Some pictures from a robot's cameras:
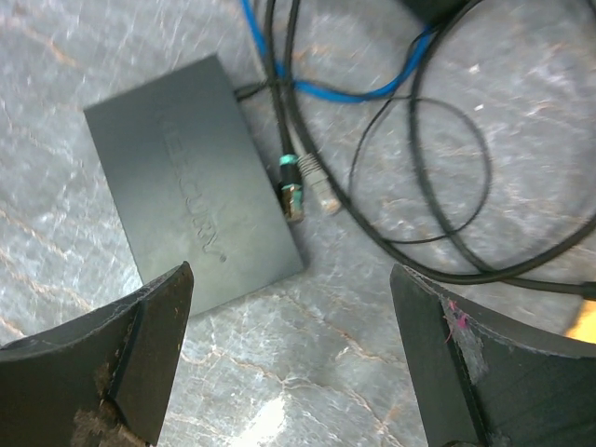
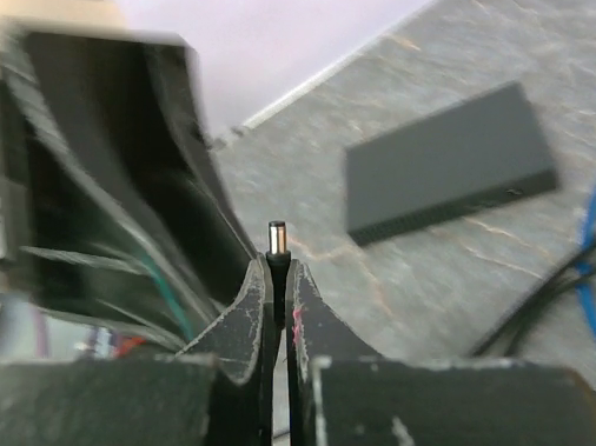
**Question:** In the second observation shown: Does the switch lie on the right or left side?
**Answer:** Right.

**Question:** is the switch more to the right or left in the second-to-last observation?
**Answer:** Left.

